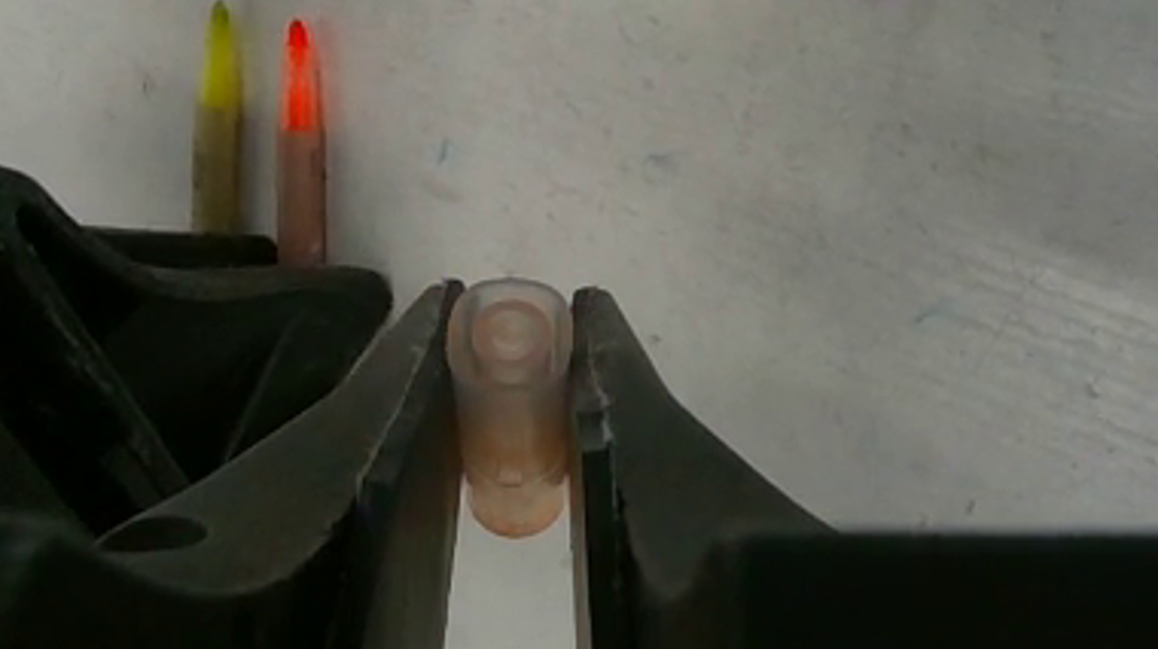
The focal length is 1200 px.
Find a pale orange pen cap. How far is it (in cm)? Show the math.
Position in the image: (510, 412)
Opposite edges: (508, 278), (508, 537)
Size in the image = 537 - 278 = 259 px
Actual size ≈ 2.9 cm
Depth = focal length × actual size / size in the image = 1200 × 2.9 / 259 = 13.4 cm
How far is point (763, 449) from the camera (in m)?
0.25
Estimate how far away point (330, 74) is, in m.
0.29
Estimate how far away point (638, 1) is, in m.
0.24
